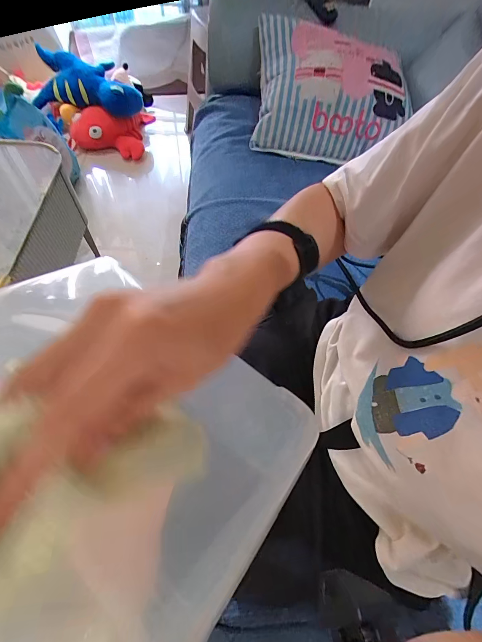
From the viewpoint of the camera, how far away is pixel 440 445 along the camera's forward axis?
0.724 feet

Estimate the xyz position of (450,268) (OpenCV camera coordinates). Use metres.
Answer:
(0.143, -0.036, 0.209)

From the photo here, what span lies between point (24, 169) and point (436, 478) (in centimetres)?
107.2

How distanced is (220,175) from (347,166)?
449 mm

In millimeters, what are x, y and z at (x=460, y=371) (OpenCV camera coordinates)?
(145, 34, 203)

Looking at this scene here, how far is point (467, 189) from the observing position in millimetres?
197

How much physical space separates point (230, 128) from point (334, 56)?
27.2 centimetres

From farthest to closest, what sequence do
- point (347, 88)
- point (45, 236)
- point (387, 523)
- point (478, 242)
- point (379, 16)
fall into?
point (45, 236)
point (379, 16)
point (347, 88)
point (387, 523)
point (478, 242)

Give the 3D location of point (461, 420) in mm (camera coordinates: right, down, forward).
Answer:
(149, 67, 207)

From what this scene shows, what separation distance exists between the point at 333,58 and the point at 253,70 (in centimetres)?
64.8

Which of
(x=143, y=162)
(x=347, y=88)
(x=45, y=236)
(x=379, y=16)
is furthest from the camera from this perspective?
(x=143, y=162)

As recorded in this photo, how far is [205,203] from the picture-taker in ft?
2.18

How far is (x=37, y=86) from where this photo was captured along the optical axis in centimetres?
143.8

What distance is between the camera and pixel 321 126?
2.227ft

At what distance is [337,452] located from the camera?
13.78 inches

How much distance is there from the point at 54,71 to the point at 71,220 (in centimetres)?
91.8

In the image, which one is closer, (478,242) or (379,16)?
(478,242)

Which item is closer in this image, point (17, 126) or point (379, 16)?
point (379, 16)

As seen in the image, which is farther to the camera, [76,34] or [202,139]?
[76,34]

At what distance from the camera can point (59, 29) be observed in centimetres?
164.6

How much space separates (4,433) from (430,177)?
0.933ft

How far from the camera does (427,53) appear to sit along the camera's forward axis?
755mm

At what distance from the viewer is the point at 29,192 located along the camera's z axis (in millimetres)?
871
